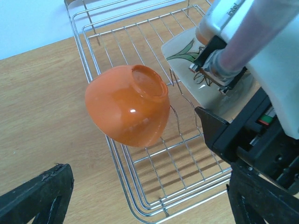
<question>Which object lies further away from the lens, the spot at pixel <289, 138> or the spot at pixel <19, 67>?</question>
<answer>The spot at pixel <19, 67> is more distant.</answer>
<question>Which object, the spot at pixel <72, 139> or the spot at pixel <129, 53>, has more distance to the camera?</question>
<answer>The spot at pixel <129, 53> is deeper.</answer>
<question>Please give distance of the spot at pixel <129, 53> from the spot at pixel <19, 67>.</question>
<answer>It comes to 25.1 centimetres.</answer>
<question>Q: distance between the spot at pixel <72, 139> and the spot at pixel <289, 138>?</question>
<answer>Around 30.9 centimetres.</answer>
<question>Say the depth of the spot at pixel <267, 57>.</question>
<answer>The spot at pixel <267, 57> sits about 8.5 centimetres away.</answer>
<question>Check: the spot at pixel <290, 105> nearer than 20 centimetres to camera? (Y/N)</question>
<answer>Y</answer>
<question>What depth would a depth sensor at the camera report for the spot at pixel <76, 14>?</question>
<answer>Maybe 40.3 centimetres.</answer>
